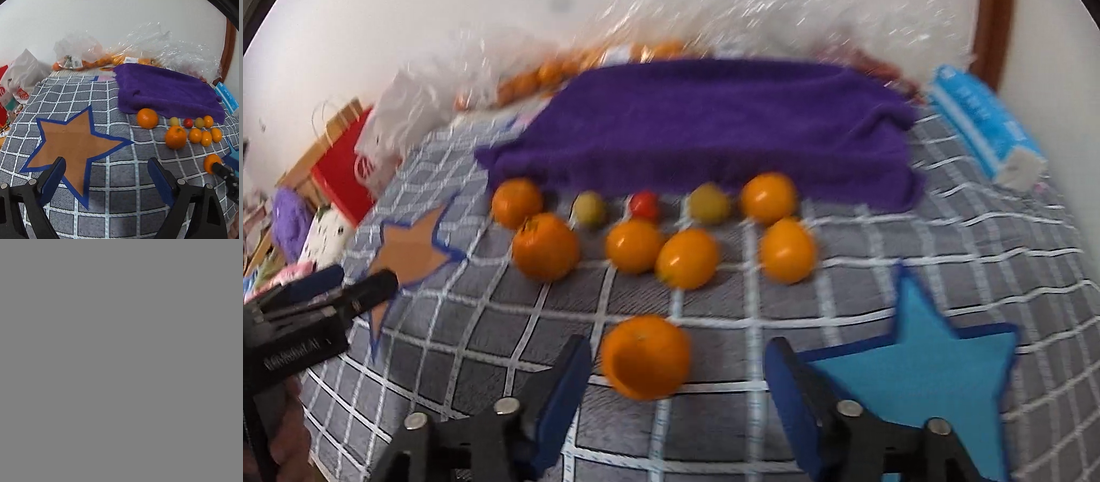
**Depth of the orange paper star at column 71, row 139 from the viewer? In centimeters, please. Leave out the unit.**
18.0

**Say whether the grey checked cover at column 117, row 193 sits closer to the lens than pixel column 140, row 89 does. Answer yes or no.**
Yes

**Next, the distance between the orange paper star at column 71, row 139 and the grey checked cover at column 117, row 193. In centimeters, please. Leave out the unit.**
11.6

**closest to cam between pixel column 147, row 210 and pixel column 104, row 122?**
pixel column 147, row 210

**Which of pixel column 166, row 198 or pixel column 47, row 113 is the shorter distance from the camera?**
pixel column 166, row 198

**Distance from pixel column 147, row 210 to pixel column 161, row 130? In centimeters, please. Leave out the unit.**
14.9

